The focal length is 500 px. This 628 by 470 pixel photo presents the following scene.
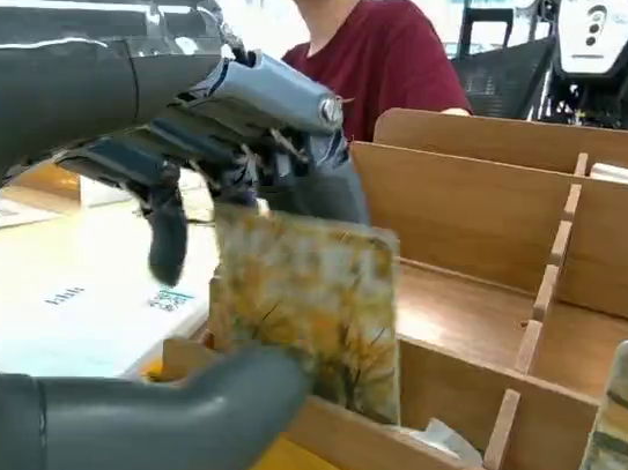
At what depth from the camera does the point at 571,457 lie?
0.114 metres

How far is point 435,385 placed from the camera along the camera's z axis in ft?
0.418

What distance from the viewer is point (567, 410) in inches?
4.43

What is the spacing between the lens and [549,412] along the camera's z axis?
0.115m

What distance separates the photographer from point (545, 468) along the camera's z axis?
11.8 centimetres

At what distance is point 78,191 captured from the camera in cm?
56.5
